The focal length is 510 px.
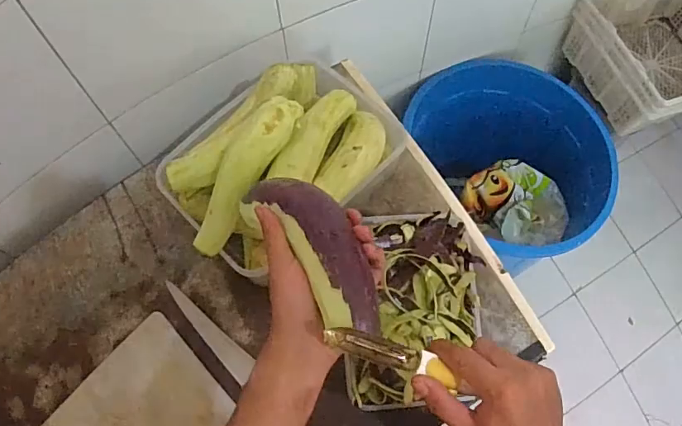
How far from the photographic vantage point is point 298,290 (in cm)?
39.6

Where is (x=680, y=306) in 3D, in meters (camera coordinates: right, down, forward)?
(1.089, 0.250, 1.350)

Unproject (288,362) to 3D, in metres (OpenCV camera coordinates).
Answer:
(-0.042, 0.115, 0.381)

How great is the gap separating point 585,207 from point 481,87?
376 millimetres

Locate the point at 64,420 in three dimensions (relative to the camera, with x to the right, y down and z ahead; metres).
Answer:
(-0.385, 0.260, 0.576)

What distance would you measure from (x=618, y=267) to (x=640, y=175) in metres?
0.370

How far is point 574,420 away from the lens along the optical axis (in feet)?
4.184

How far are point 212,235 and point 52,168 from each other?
14.53 inches

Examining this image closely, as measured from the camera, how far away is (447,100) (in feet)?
3.777

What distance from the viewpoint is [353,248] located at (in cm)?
40.0

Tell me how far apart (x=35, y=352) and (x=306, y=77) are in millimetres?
545

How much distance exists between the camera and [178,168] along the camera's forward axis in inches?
22.84

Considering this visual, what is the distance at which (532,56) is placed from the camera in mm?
1241

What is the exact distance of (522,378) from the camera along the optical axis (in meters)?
0.336

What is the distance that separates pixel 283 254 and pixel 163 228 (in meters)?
0.358

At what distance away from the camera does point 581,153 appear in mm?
1120

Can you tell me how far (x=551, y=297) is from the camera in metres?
1.395
